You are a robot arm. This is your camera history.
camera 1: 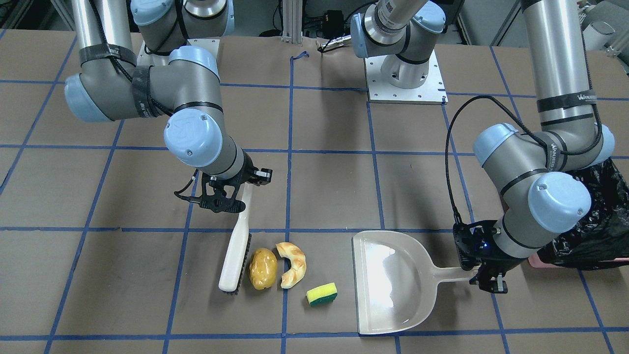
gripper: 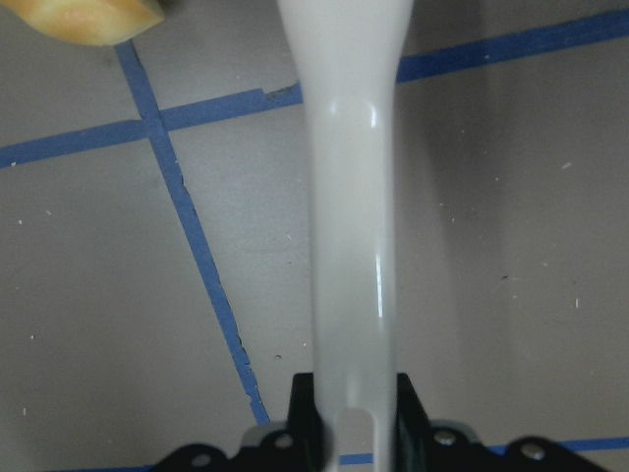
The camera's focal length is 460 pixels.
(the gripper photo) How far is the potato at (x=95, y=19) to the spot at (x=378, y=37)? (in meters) Close to 0.122 m.
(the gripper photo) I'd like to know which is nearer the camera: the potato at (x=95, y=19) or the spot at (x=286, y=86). The potato at (x=95, y=19) is the nearer one.
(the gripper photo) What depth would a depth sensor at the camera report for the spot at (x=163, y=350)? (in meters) Close to 0.276 m.
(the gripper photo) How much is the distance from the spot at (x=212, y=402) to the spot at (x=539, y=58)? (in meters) Around 0.261 m.
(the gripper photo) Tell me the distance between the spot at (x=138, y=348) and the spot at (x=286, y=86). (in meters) My estimate is 0.181 m.
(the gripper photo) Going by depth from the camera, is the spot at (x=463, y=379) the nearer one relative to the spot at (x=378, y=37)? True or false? false
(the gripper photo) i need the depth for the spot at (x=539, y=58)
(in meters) The camera is 0.182 m from the spot at (x=539, y=58).
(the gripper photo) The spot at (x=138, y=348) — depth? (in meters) Roughly 0.277 m from the viewpoint.
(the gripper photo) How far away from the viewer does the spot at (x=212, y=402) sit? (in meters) Approximately 0.292 m.
